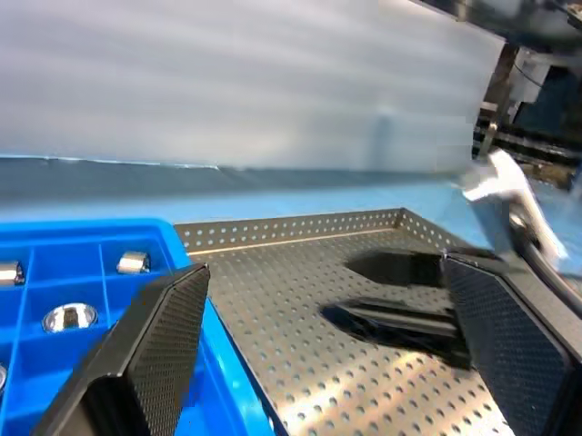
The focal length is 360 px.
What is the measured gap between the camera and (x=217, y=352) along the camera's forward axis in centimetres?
21.0

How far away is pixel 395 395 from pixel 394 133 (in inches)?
29.42

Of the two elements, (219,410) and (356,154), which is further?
(356,154)

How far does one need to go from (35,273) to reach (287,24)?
56.6cm

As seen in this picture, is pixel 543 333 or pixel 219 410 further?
pixel 219 410

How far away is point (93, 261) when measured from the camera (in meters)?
0.31

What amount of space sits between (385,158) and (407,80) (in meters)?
0.20

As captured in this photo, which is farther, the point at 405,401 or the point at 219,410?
the point at 405,401

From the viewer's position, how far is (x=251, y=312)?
33.1 cm

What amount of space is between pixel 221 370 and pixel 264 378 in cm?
7.5

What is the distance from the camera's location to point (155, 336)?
2.77 inches

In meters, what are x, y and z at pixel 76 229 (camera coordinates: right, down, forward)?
(-0.186, 0.007, 0.310)

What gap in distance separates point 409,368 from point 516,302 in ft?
0.89

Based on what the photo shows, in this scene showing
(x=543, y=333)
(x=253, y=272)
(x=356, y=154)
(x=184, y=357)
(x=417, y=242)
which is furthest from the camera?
(x=356, y=154)

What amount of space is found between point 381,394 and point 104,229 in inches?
10.73

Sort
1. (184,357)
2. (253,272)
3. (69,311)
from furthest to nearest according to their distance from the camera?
(253,272) > (69,311) > (184,357)

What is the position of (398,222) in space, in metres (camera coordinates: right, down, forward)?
(0.180, 0.003, 0.600)

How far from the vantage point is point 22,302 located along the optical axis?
0.24 metres

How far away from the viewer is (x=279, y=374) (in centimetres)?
27.2

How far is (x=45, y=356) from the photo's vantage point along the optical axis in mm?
226

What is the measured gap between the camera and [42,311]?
0.849 ft

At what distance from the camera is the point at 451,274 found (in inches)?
4.06

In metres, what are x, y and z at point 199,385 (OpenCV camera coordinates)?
(-0.056, 0.101, 0.221)
